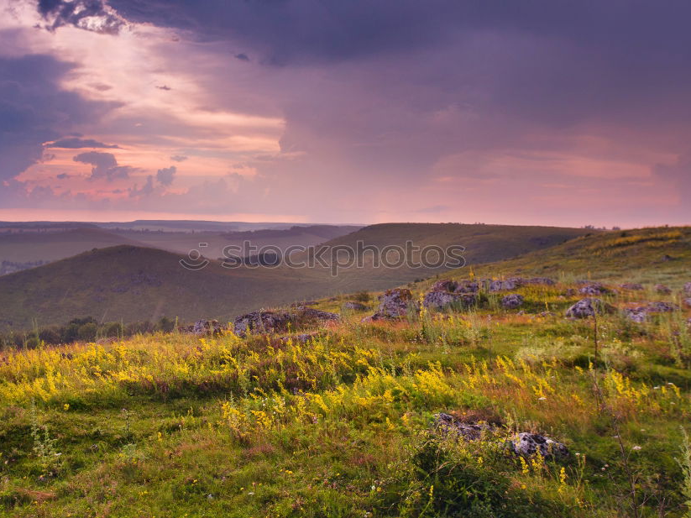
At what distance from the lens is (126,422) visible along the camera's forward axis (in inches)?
304

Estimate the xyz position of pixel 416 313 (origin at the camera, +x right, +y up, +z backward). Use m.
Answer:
(3.35, -2.63, -19.26)

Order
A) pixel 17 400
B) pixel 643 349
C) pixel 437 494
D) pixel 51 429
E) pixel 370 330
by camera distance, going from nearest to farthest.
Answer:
pixel 437 494 → pixel 51 429 → pixel 17 400 → pixel 643 349 → pixel 370 330

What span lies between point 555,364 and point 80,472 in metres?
10.4

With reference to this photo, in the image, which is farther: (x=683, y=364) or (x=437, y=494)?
(x=683, y=364)

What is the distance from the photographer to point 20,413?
25.9 feet

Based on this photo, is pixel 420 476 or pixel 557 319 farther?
pixel 557 319

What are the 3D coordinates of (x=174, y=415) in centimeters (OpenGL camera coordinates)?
(-382, -350, -867)

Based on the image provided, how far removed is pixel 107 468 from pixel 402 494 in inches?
185

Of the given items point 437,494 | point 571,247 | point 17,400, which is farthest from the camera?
point 571,247

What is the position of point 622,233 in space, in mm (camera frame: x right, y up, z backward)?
(49612, 4419, -75044)

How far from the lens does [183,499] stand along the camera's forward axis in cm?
544

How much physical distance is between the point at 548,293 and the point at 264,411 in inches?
755

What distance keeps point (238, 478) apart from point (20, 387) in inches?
292

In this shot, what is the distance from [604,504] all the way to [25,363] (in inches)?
585

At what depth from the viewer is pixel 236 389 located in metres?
10.3

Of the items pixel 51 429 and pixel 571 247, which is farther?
pixel 571 247

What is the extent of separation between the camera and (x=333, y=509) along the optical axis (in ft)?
16.5

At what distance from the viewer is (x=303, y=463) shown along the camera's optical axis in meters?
6.19

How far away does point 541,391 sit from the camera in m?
8.28

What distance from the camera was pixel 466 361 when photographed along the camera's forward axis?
448 inches

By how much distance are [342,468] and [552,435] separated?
3551 millimetres

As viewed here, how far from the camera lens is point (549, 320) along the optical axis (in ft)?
53.5
